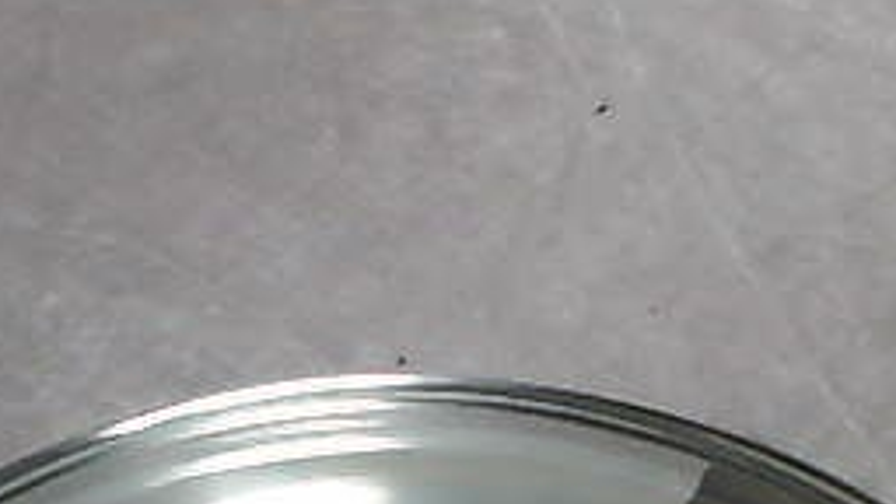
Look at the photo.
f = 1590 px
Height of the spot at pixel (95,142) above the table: 0.000 metres
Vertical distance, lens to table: 0.288 metres
